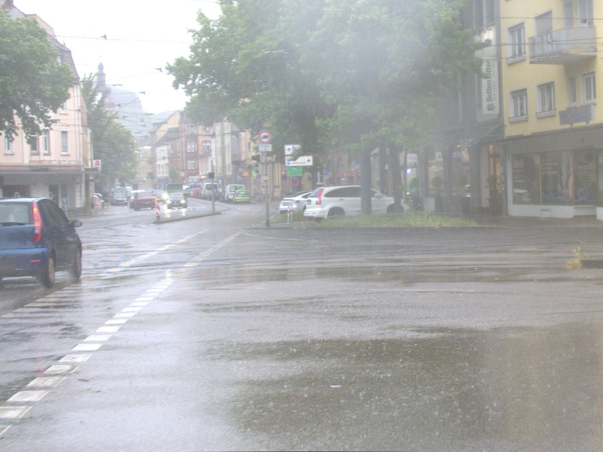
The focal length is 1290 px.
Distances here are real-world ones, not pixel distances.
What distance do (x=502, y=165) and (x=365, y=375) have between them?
5201 cm

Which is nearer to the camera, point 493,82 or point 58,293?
point 58,293

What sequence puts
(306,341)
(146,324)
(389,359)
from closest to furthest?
1. (389,359)
2. (306,341)
3. (146,324)

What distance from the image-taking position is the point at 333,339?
13.3m

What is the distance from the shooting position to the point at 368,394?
32.2 feet

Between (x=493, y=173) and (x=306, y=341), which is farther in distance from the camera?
(x=493, y=173)

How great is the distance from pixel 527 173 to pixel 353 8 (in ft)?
42.8

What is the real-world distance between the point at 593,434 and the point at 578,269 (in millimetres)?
15125

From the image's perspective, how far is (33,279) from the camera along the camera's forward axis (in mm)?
20021

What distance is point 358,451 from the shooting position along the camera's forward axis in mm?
7854

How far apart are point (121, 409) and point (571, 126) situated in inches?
1683

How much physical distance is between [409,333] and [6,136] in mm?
68590

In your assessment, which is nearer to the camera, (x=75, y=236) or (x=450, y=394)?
(x=450, y=394)

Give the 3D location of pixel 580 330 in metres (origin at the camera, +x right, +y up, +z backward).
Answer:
(2.93, -1.10, -13.61)

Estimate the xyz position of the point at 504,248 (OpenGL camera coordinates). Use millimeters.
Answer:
(4973, -555, -31712)

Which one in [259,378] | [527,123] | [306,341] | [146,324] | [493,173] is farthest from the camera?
[493,173]

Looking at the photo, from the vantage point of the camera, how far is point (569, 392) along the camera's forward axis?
9.88 m

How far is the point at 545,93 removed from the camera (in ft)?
173

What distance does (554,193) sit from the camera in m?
52.3

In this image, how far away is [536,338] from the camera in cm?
1331

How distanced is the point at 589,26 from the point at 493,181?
15.3 meters

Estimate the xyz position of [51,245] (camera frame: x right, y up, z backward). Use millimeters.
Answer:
(-3899, -300, -20084)

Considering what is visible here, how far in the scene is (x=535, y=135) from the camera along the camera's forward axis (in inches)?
2115
